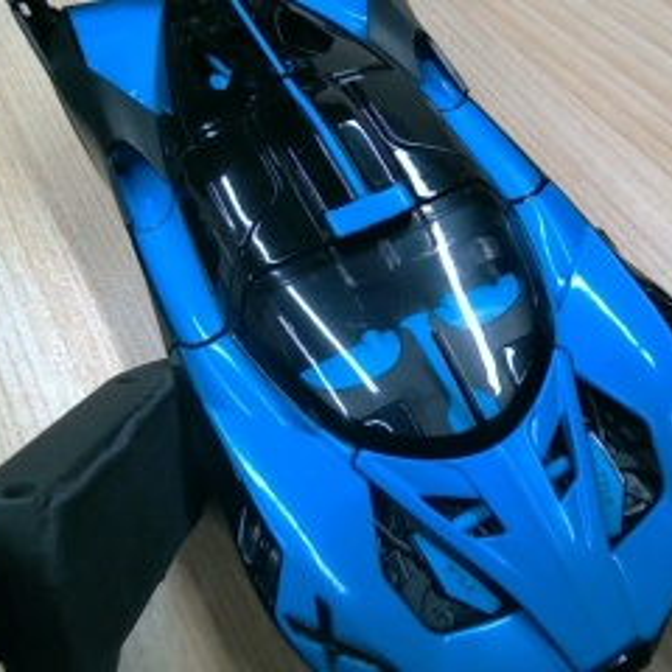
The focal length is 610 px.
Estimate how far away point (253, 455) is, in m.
0.071
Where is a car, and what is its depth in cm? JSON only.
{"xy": [457, 382], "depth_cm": 7.2}
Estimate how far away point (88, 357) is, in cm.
11.0
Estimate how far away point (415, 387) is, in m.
0.072
